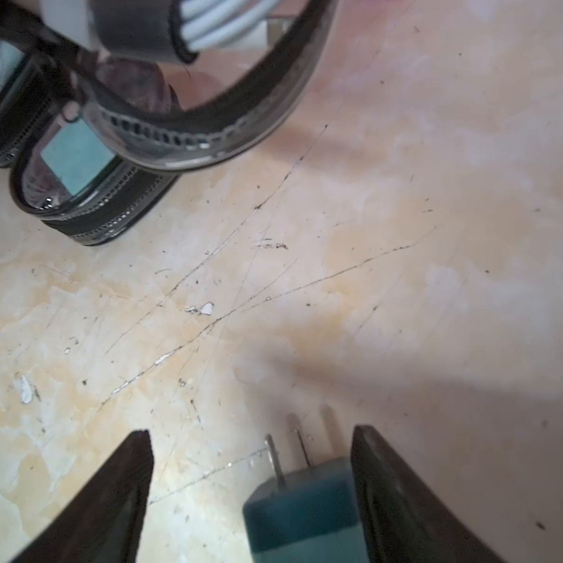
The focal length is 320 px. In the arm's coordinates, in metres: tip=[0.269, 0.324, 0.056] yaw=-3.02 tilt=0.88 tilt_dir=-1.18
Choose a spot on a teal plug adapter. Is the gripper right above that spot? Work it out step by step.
Teal plug adapter: at (307, 506)
Going straight down, the gripper lands at: (281, 442)
Error right in the picture ≈ 0.013 m
Error up in the picture ≈ -0.015 m
Picture right, in the arm's axes = (cos(yaw), sin(yaw)) = (cos(-3.02), sin(-3.02)) = (-0.993, -0.121)
Picture up, in the arm's axes = (-sin(yaw), cos(yaw)) = (0.121, -0.993)
Move = error right × picture right + error up × picture up = 0.013 × (-0.993, -0.121) + (-0.015) × (0.121, -0.993) = (-0.015, 0.013) m
Goal = tip + move = (0.269, 0.324) + (-0.015, 0.013) = (0.254, 0.337) m
Length of the move = √((-0.015)² + 0.013²) = 0.01985 m
Lined up (within 0.02 m)? 0.01985 < 0.02, so yes
